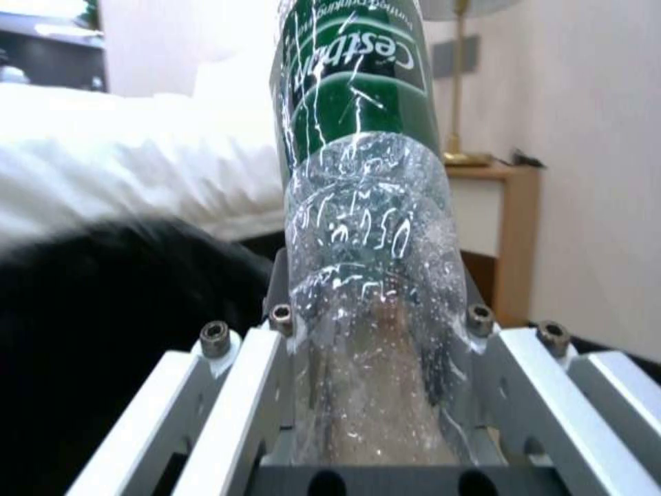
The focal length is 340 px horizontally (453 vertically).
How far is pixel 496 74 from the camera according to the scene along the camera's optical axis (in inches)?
44.25

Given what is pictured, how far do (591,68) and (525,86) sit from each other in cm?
16.6

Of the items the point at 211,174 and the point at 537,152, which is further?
the point at 537,152

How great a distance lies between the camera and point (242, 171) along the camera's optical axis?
2.525 feet

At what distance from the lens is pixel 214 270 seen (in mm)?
269

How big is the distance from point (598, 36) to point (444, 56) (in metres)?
0.452

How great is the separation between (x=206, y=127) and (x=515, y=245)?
0.825 metres

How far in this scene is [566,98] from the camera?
99.1 cm

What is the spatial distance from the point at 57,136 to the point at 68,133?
0.015m

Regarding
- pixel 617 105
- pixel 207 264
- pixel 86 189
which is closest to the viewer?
pixel 207 264

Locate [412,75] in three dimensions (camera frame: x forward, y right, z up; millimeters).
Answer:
(111, 27, 43)

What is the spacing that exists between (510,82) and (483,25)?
0.180 m

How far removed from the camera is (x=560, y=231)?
1030 mm

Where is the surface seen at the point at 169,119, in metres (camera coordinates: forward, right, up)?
(0.671, -0.325, 0.196)

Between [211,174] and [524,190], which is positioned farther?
[524,190]

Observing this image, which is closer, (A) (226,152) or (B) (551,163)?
(A) (226,152)

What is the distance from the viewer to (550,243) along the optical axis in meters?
1.052

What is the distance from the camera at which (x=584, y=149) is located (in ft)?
3.181

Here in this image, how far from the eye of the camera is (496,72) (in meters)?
1.124

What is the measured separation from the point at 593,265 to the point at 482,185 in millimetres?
437

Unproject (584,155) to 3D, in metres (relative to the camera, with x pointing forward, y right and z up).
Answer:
(0.973, 0.741, 0.207)

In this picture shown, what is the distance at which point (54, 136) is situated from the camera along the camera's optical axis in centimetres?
52.9

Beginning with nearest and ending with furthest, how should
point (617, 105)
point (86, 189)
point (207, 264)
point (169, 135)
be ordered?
point (207, 264)
point (86, 189)
point (169, 135)
point (617, 105)
